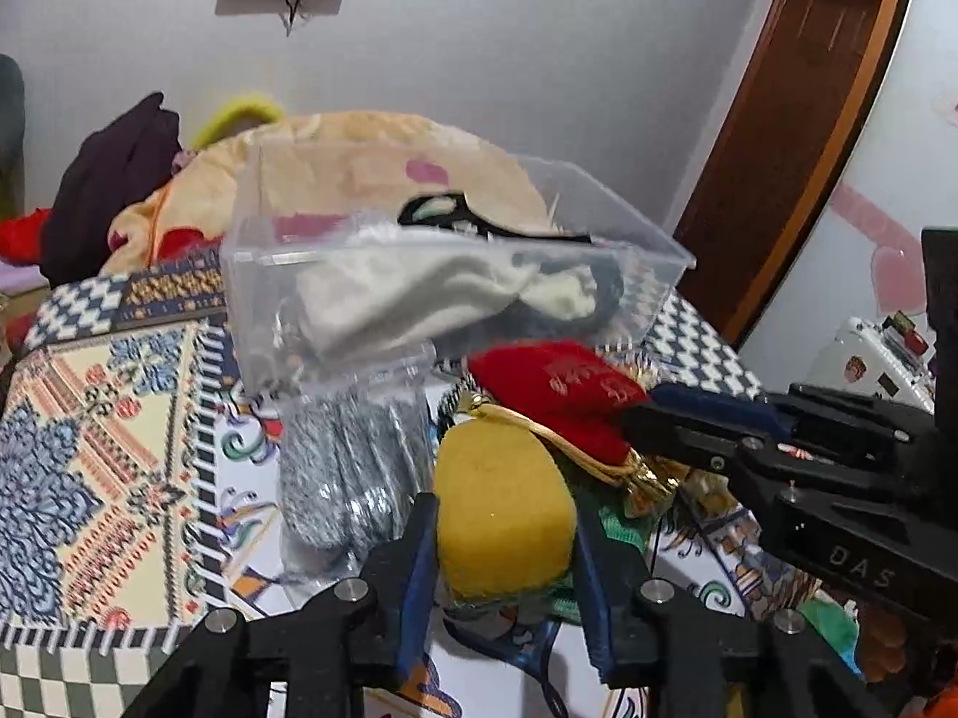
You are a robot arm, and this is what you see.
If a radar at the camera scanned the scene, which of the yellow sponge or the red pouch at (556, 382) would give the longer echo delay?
the red pouch
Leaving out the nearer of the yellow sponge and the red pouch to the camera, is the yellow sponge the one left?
no
